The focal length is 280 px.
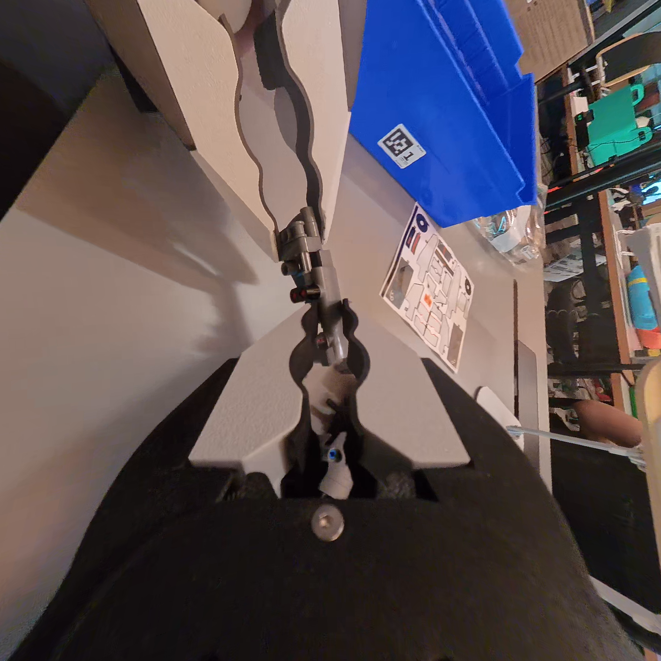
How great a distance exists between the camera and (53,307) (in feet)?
0.42

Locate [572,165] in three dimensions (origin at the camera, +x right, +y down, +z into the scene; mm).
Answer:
(1500, -1026, 1720)

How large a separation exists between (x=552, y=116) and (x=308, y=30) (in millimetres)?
2760

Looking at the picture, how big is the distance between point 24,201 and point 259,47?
0.414ft

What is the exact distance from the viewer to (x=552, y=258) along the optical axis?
10.268 ft

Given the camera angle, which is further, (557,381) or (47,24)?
(557,381)

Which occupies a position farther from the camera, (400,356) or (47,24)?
(47,24)

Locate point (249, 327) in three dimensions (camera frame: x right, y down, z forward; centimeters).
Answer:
(-5.4, -0.2, 18.7)

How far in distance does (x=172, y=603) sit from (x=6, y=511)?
5.29 inches

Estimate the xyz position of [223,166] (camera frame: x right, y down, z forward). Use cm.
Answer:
(-4.5, -6.8, 11.6)

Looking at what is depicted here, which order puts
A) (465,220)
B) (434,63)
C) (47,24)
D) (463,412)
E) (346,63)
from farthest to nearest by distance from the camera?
(465,220) → (434,63) → (47,24) → (346,63) → (463,412)

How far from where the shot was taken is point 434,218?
35.6 centimetres

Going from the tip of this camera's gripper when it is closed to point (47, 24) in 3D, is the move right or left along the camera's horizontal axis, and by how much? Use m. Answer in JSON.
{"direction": "left", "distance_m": 0.142}

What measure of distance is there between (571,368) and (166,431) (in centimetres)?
199.4

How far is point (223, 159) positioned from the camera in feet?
0.38

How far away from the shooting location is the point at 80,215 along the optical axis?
13.9 cm

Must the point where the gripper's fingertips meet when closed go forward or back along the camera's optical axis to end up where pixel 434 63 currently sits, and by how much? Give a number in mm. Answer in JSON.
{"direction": "forward", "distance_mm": 48}

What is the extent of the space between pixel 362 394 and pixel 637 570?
3.677 feet

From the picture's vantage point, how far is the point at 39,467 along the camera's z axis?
0.393ft

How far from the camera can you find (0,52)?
0.418ft

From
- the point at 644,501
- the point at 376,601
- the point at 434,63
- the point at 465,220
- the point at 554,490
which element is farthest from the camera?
the point at 554,490

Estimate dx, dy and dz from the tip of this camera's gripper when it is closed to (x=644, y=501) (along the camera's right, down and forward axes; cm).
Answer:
(80.9, 45.5, 56.1)

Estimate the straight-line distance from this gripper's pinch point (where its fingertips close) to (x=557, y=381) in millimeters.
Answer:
3801

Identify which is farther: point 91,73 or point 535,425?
point 535,425

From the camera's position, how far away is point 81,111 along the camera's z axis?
14.4 cm

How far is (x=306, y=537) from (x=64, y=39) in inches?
9.70

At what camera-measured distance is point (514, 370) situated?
47.1cm
